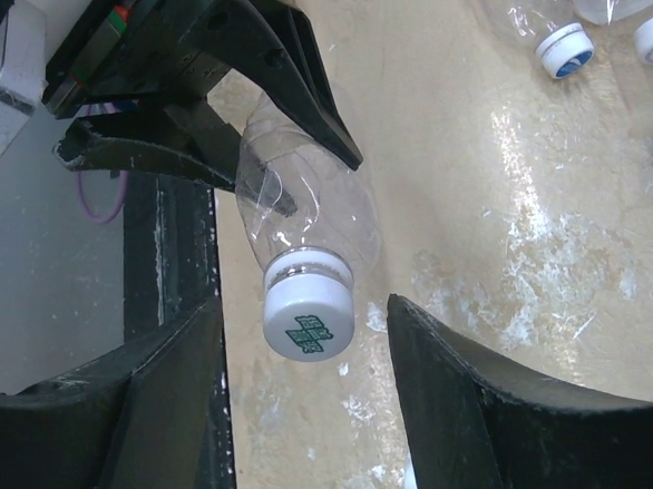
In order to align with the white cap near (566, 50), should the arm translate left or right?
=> right
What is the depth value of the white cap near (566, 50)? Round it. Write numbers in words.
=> thirty centimetres
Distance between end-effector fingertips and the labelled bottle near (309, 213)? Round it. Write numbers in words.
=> three centimetres
